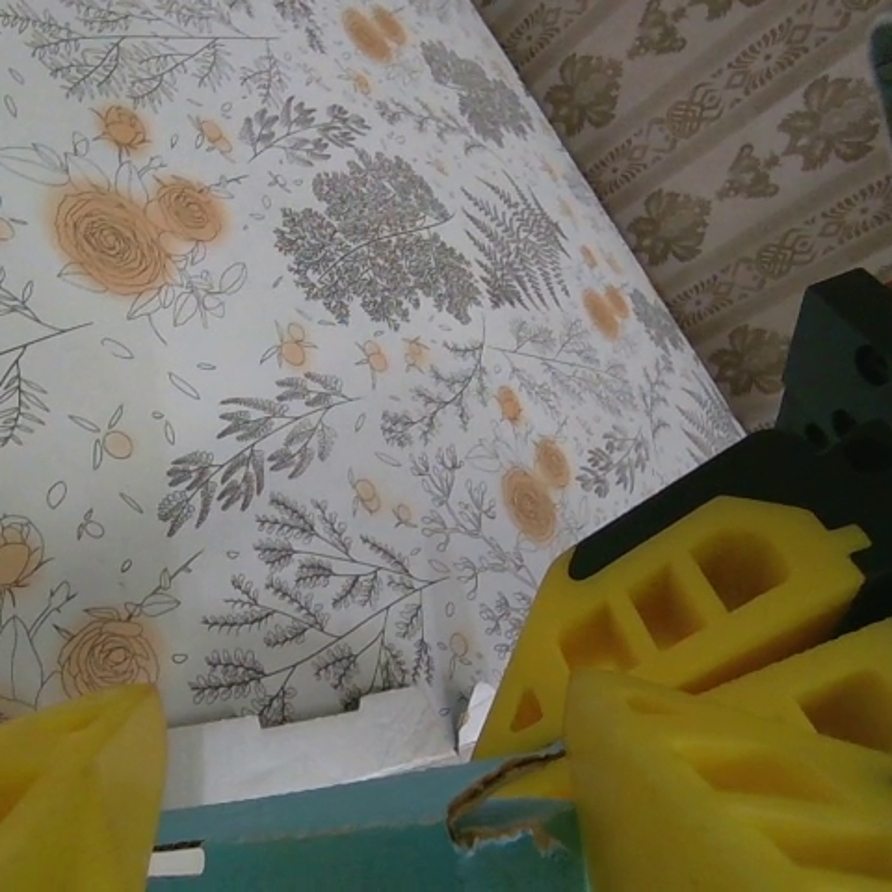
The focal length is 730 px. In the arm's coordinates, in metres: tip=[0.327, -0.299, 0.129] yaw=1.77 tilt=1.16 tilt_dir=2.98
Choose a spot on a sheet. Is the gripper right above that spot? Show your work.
Sheet: pixel (209, 348)
Where the gripper would land: (53, 806)
Gap right in the image ≈ 0.022 m
Gap up in the image ≈ 0.149 m
Image right, in the arm's axes = (cos(yaw), sin(yaw)) = (cos(1.77), sin(1.77)) = (-0.198, 0.980)
Image up, in the arm's axes = (-sin(yaw), cos(yaw)) = (-0.980, -0.198)
Move = gap right · image right + gap up · image up = 0.022 · (-0.198, 0.980) + 0.149 · (-0.980, -0.198) = (-0.150, -0.008) m
New position = tip + move = (0.327, -0.299) + (-0.150, -0.008) = (0.177, -0.307) m
Distance to move = √((-0.150)² + (-0.008)²) = 0.150 m
Lined up (within 0.02 m)? 0.150 ≥ 0.02, so no
